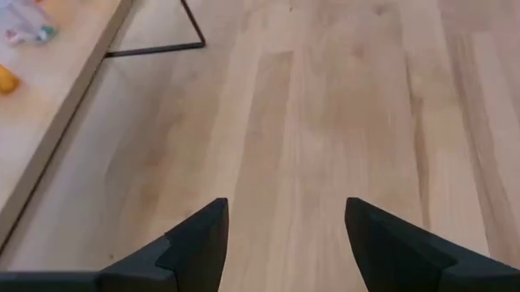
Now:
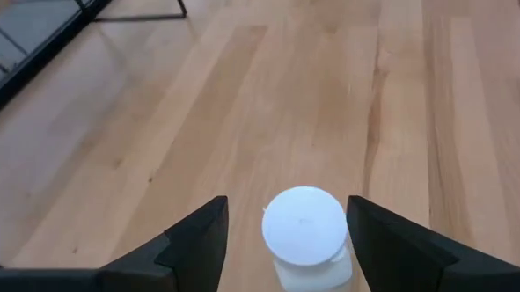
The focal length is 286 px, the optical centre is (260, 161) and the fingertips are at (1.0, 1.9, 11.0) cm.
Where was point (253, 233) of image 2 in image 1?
[335, 272]
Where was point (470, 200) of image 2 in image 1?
out of view
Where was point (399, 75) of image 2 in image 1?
[434, 100]
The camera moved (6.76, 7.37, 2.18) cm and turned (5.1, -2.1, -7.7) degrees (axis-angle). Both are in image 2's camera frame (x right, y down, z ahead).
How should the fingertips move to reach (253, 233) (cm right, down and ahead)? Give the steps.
Match in image 1: (335, 272)
Lens distortion: small
Without the rotation = (335, 272) rotated by (-5.1, 2.1, 7.7) degrees = (331, 314)
Shift in y = 314 - 233 = 81 px
Pixels from centre = 314 - 161 = 153 px
Depth = (focal length × move down - pixels from centre × move ahead) / shift = (286 × 7.37 - 153 × 2.18) / 81 = (2107.82 - 333.54) / 81 = 1774.28 / 81 = 21.9 cm
Right of the camera = (x - centre x) × depth / focal length = (253 - 260) × 21.9 / 286 = -0.5 cm
Down from the camera = (y - centre y) × depth / focal length = (233 - 161) × 21.9 / 286 = 5.5 cm
From the fingertips = (right, down, depth) - fingertips = (-0.5, 5.5, 21.9) - (1.0, 1.9, 11.0) = (-1.5, 3.6, 10.9) cm
Between the fingers? no
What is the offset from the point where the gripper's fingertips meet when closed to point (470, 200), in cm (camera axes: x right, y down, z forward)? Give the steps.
Match in image 1: out of view, so can't triangulate
Estimated depth ≈ 20.0 cm
Right of the camera ≈ 14.9 cm
Down from the camera ≈ 2.8 cm
From the fingertips = (right, down, depth) - fingertips = (14.9, 2.8, 20.0) - (1.0, 1.9, 11.0) = (13.9, 0.9, 9.0) cm
Between the fingers? no
